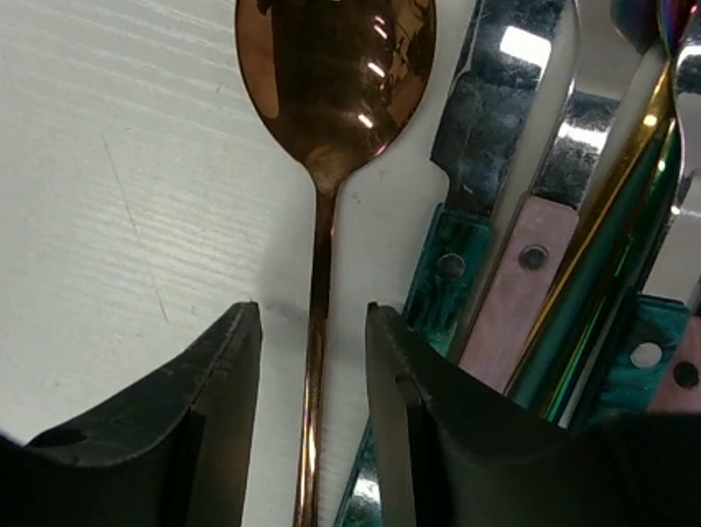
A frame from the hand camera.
Q1. How far off is point <160, 60> from whoever took this picture, in centimetres? A rough figure will do. Digits only.
A1. 14

Q2. the depth at point <557, 2>, in centimetres? A rough figure will do. Digits only.
A2. 13

Q3. Estimate the camera's range to point <596, 298>. I need it in centimetres. A rough figure will do. Digits only.
A3. 15

